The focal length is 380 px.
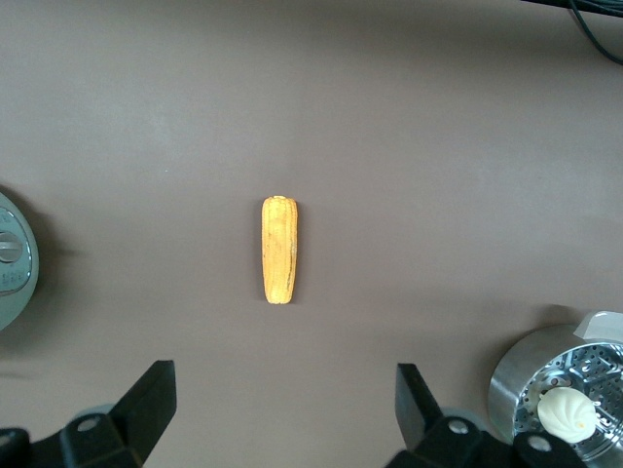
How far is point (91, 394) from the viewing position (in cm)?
59.7

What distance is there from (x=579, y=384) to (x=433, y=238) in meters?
0.33

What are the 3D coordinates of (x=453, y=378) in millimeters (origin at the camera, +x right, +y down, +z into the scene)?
(221, 227, 595)

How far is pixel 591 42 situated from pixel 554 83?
7.5cm

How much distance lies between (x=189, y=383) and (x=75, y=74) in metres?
0.50

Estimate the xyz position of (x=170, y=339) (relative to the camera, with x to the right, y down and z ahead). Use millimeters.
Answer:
(-224, 163, 587)

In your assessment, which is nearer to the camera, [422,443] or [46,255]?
[422,443]

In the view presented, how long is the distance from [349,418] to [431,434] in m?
0.55

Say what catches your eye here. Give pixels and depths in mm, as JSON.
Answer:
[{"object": "bun", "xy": [567, 412], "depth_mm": 550}]

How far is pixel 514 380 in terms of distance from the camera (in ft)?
1.76

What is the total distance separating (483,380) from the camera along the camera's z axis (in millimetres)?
596

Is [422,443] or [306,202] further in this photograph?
[306,202]

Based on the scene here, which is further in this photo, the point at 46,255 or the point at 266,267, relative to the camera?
the point at 46,255

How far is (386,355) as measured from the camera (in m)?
0.59

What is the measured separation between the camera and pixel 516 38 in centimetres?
54.2

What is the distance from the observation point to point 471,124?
554 mm

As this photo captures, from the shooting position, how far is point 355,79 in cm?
54.7

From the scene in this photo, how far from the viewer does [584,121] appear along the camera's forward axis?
55.4 centimetres
